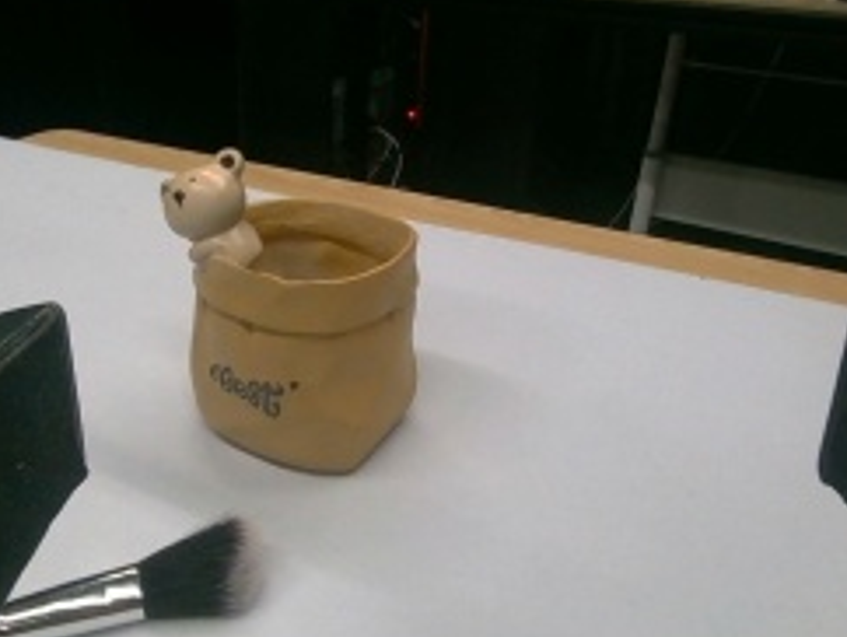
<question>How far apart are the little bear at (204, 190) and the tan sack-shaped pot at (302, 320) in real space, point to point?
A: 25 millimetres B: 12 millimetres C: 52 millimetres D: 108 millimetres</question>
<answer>C</answer>
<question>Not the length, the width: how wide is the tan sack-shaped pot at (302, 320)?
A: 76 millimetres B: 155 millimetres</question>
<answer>A</answer>
